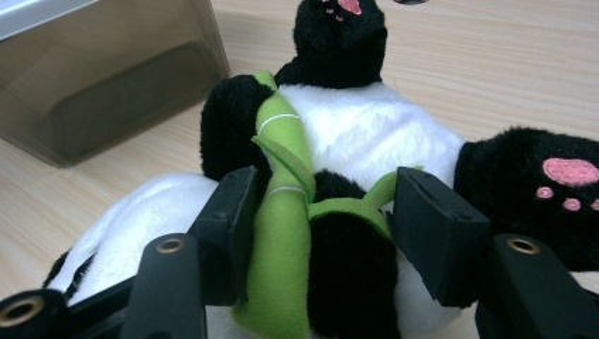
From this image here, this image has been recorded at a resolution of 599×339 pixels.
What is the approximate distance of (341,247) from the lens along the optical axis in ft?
0.335

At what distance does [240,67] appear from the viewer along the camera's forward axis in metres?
0.340

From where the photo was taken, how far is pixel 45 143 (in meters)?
0.249

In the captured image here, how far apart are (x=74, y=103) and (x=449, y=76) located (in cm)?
32.1

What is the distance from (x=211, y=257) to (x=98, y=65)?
0.763 feet

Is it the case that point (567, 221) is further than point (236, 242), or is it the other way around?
point (567, 221)

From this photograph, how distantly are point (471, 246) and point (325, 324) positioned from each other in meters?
0.074

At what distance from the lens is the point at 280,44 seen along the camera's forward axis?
13.96 inches

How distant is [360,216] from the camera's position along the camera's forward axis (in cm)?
9.8

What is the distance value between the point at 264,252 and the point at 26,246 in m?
0.265

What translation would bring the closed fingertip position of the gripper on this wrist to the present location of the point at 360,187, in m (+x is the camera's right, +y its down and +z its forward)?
(0.015, 0.000, 0.004)

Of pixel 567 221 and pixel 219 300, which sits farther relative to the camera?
pixel 567 221

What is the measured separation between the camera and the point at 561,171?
0.329 ft

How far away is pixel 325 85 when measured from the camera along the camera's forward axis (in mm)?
162

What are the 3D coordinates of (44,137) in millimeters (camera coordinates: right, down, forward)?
(-205, -25, 246)

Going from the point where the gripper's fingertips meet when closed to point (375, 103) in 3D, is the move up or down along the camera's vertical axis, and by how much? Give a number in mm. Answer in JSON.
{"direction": "up", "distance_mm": 36}

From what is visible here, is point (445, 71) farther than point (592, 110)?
Yes

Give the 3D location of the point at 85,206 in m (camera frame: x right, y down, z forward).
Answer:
(-0.180, 0.032, 0.257)

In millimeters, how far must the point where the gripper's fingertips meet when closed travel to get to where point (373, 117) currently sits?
44

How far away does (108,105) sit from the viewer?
262mm

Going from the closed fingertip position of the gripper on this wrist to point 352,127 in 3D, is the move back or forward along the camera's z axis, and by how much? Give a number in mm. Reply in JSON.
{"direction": "forward", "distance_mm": 23}

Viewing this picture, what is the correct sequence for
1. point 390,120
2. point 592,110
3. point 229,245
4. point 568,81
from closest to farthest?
point 229,245, point 390,120, point 592,110, point 568,81

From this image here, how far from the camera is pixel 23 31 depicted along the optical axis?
0.192 metres

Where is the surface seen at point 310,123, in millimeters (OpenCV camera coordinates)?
(5, -21, 144)

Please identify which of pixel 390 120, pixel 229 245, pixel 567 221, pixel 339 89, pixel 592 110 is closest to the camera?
pixel 229 245

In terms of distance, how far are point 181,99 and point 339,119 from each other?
0.714ft
